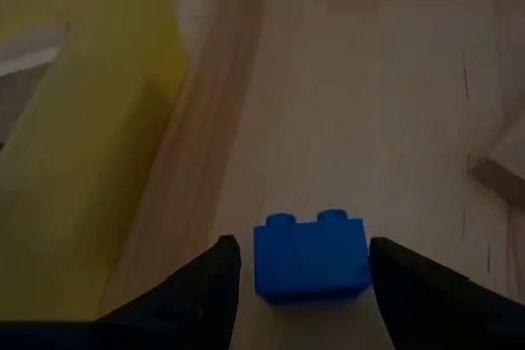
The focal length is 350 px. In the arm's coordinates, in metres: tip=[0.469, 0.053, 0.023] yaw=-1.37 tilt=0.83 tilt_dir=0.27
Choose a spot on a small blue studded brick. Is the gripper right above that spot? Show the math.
Small blue studded brick: at (311, 256)
Spot straight below the gripper: (310, 255)
Error right in the picture ≈ 0.000 m
Error up in the picture ≈ -0.004 m
Picture right, in the arm's axes = (cos(yaw), sin(yaw)) = (cos(-1.37), sin(-1.37)) = (0.199, -0.980)
Picture up, in the arm's axes = (-sin(yaw), cos(yaw)) = (0.980, 0.199)
Move = error right × picture right + error up × picture up = 0.000 × (0.199, -0.980) + (-0.004) × (0.980, 0.199) = (-0.004, -0.001) m
Target = tip + move = (0.469, 0.053) + (-0.004, -0.001) = (0.465, 0.052) m
Distance to move = √((-0.004)² + (-0.001)²) = 0.004 m
Lined up (within 0.02 m)? 0.004 < 0.02, so yes
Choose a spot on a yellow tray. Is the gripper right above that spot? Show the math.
Yellow tray: at (62, 183)
Spot straight below the gripper: (310, 255)
Error right in the picture ≈ -0.068 m
Error up in the picture ≈ 0.014 m
Picture right, in the arm's axes = (cos(yaw), sin(yaw)) = (cos(-1.37), sin(-1.37)) = (0.199, -0.980)
Picture up, in the arm's axes = (-sin(yaw), cos(yaw)) = (0.980, 0.199)
Move = error right × picture right + error up × picture up = -0.068 × (0.199, -0.980) + 0.014 × (0.980, 0.199) = (0.000, 0.069) m
Target = tip + move = (0.469, 0.053) + (0.000, 0.069) = (0.469, 0.122) m
Distance to move = √(0.000² + 0.069²) = 0.069 m
Lined up (within 0.02 m)? 0.069 ≥ 0.02, so no
